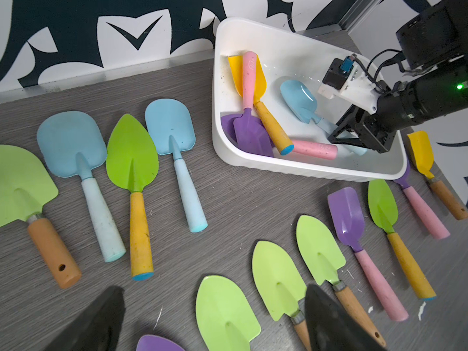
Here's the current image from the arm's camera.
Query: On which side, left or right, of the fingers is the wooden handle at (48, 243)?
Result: left
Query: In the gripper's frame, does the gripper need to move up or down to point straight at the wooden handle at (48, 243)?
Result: down
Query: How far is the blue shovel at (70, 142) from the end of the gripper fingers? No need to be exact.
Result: about 11 inches
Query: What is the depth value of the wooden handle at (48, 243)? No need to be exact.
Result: about 9 inches
